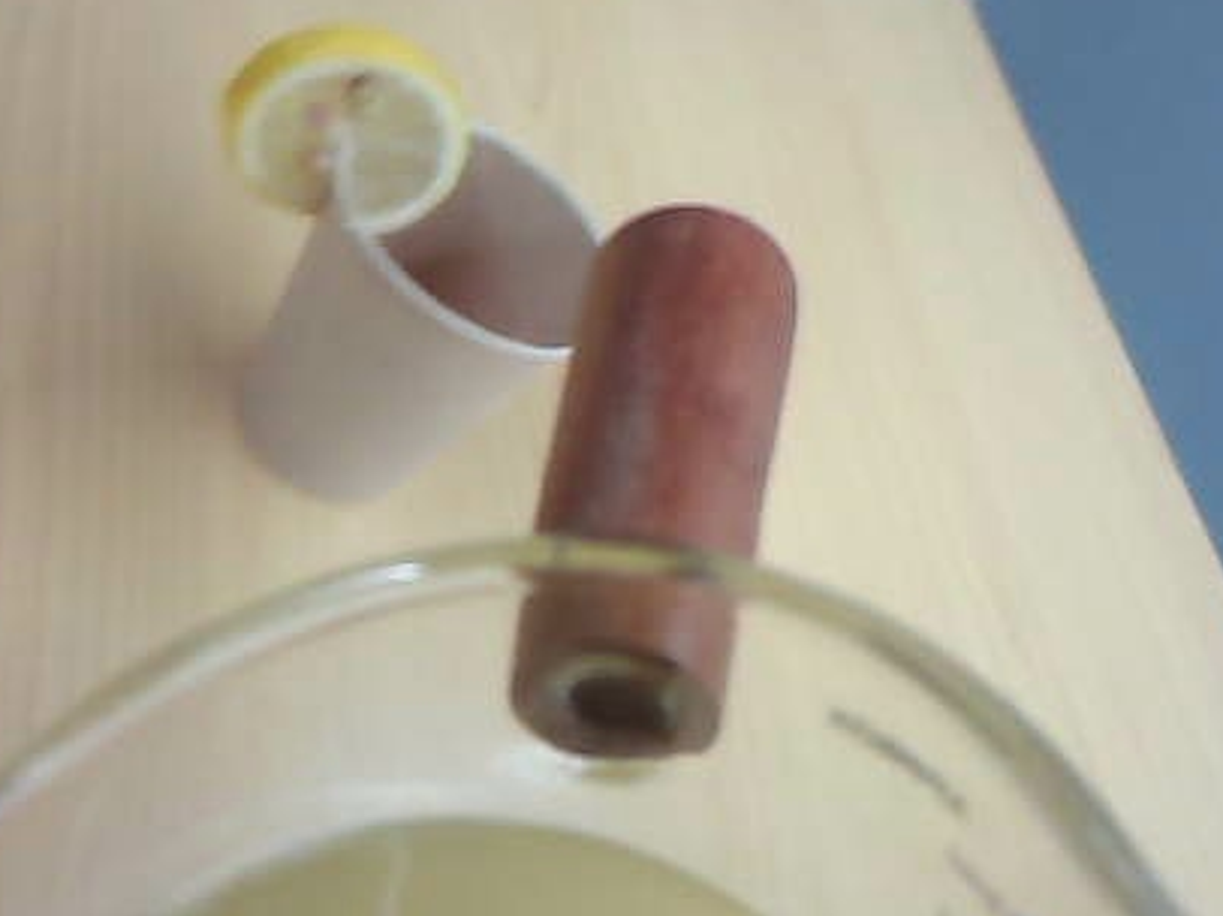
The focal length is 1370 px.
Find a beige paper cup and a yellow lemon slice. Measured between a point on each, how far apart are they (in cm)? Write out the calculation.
Beige paper cup: pixel (381, 335), depth ≈ 32.3 cm
Yellow lemon slice: pixel (341, 119), depth ≈ 31.9 cm
Difference in the image plane ≈ 5.1 cm
Depth difference = 32.3 - 31.9 = 0.4 cm
Distance = √(difference in the image plane² + depth difference²) = √(5.1² + 0.4²) = 5.1 cm
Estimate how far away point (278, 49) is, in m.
0.306
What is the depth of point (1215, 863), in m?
0.552
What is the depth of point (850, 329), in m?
0.602
